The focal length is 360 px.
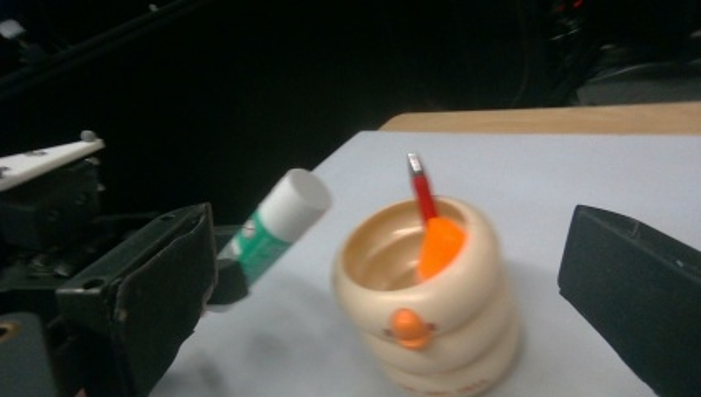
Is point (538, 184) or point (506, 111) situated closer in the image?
point (538, 184)

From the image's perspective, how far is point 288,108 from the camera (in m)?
1.13

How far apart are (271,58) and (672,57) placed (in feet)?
4.89

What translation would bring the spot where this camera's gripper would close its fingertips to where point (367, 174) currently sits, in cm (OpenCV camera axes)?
(1.7, -4.0, 40.0)

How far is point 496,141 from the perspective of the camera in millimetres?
444

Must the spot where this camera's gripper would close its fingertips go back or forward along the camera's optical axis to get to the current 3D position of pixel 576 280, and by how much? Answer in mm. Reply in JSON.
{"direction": "back", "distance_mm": 31}

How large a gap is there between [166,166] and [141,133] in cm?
9.8

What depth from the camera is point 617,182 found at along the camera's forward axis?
31.0 centimetres

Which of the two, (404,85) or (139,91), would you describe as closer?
(139,91)

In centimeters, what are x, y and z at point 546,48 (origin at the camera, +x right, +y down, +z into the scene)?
(78.2, -59.5, 142.2)

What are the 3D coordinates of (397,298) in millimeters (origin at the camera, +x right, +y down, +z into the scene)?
(24, 50, 179)

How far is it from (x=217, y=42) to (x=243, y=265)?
97.9 cm

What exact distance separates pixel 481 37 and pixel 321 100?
67.7 centimetres

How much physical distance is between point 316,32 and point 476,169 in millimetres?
961

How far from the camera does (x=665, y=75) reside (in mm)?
1476

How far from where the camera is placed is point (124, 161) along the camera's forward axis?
2.853ft

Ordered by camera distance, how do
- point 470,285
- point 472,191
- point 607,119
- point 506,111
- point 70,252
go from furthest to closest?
point 506,111
point 607,119
point 472,191
point 70,252
point 470,285

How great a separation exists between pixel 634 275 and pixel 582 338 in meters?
0.19

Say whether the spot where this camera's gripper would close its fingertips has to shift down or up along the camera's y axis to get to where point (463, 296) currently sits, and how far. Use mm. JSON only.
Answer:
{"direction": "down", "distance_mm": 42}

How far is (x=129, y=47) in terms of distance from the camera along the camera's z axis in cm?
86.8

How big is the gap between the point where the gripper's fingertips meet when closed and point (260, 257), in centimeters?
8.7

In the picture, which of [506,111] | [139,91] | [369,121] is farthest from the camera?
[369,121]

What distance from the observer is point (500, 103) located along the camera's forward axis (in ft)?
4.84

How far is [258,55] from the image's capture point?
3.470 feet

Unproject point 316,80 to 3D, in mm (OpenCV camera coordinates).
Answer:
(-111, -391, 1192)

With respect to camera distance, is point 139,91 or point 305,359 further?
point 139,91

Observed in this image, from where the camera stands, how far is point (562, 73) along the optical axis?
1.58m
